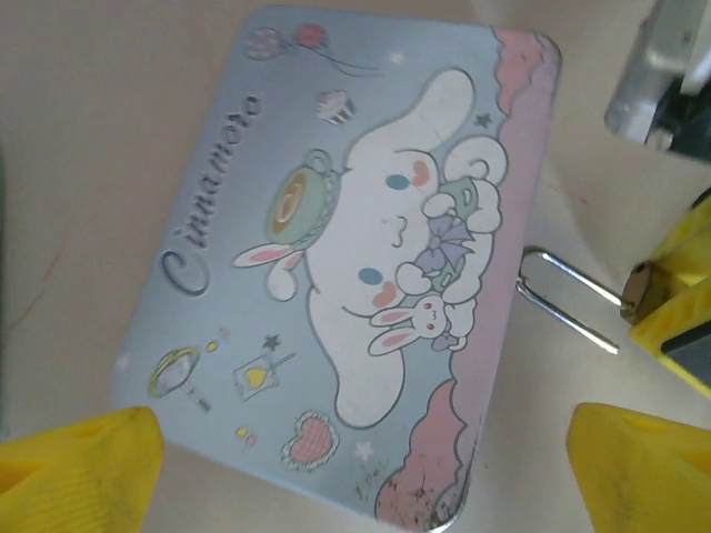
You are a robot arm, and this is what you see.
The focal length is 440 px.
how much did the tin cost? can't tell from the photo
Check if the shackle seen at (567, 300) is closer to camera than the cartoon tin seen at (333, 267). no
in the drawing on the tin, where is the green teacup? the teacup is on the white character's head.
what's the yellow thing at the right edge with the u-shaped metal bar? a padlock
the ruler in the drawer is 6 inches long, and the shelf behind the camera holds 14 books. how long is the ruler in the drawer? 6 inches
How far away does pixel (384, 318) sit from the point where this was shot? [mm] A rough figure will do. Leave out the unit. 145
